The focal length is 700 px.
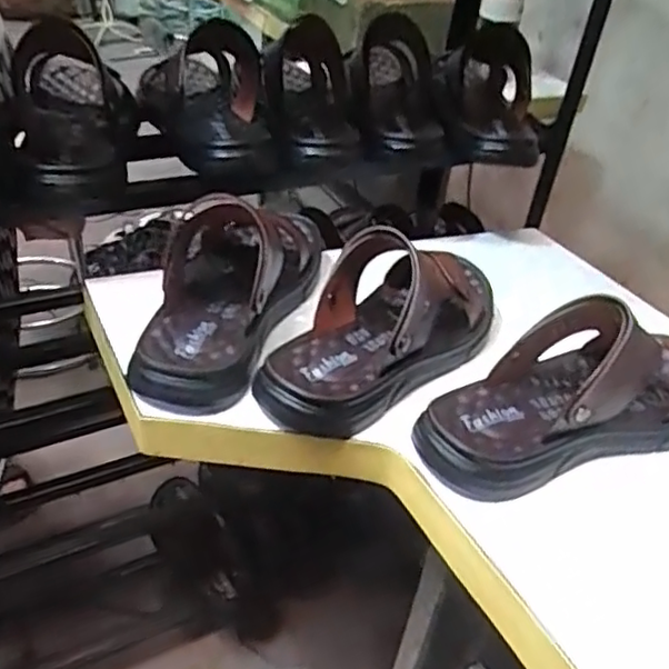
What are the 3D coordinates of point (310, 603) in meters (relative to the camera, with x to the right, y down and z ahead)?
(-0.039, 0.437, 1.130)

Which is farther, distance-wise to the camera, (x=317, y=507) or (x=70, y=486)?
(x=317, y=507)

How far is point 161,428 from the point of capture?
487mm

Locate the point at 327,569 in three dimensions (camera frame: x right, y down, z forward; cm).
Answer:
(-1.2, 38.1, 112.8)

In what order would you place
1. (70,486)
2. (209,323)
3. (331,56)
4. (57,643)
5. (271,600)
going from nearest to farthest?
(209,323)
(331,56)
(70,486)
(57,643)
(271,600)

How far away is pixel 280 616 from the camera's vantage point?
1123 millimetres

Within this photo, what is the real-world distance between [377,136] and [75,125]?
297mm

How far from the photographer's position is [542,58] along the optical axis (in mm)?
1557

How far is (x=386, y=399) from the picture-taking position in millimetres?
520

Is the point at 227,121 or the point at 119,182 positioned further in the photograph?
the point at 227,121

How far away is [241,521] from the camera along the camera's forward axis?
1.080 m

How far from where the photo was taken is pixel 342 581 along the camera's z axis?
1136mm

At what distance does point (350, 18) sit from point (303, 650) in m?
1.079

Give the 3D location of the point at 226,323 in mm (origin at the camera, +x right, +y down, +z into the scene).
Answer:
(-85, -8, 548)

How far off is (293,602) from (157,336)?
747mm

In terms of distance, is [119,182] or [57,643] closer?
[119,182]

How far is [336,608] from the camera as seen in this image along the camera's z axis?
3.719 feet

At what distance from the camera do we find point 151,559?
1053mm

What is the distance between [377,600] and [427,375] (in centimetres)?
70.5

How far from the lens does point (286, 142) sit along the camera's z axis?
0.649m

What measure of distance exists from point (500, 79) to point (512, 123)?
12.6cm

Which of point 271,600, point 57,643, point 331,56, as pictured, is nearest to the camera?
point 331,56

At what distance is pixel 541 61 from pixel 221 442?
4.547 ft
